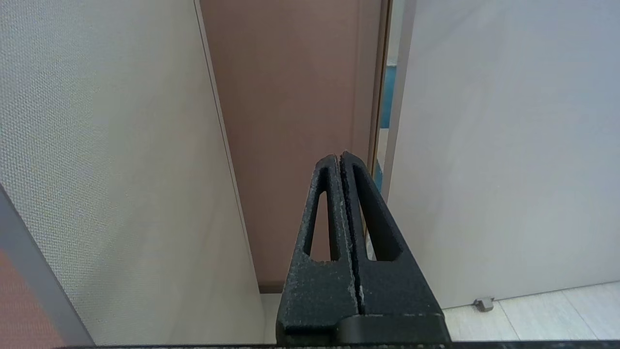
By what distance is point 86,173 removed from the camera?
0.21 metres

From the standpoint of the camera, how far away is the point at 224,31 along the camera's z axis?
56.0 centimetres

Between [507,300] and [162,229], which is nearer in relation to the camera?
[162,229]

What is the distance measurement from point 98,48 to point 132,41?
0.166ft

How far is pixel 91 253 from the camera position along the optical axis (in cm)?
20.9

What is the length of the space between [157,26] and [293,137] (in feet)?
1.31

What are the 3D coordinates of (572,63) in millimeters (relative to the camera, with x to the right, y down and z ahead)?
(398, -172, 473)

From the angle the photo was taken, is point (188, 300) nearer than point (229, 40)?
Yes

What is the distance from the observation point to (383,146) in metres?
0.59

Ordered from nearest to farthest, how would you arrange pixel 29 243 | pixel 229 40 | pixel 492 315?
1. pixel 29 243
2. pixel 229 40
3. pixel 492 315

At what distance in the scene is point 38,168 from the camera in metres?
0.17

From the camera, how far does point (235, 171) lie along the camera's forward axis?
2.405ft

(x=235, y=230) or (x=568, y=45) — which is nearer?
(x=568, y=45)

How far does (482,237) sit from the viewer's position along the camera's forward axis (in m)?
0.69

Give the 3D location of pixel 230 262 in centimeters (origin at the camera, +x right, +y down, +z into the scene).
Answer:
(-14.5, 15.7, 57.9)

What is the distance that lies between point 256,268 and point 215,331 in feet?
1.53

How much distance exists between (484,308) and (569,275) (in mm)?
238

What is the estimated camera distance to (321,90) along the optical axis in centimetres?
63.1

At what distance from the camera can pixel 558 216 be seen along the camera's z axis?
0.67m

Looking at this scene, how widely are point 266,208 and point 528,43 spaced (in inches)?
24.12

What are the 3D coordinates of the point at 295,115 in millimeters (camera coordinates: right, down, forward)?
(-30, -129, 659)

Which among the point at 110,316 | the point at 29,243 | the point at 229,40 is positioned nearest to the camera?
the point at 29,243

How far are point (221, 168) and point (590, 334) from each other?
98.0cm
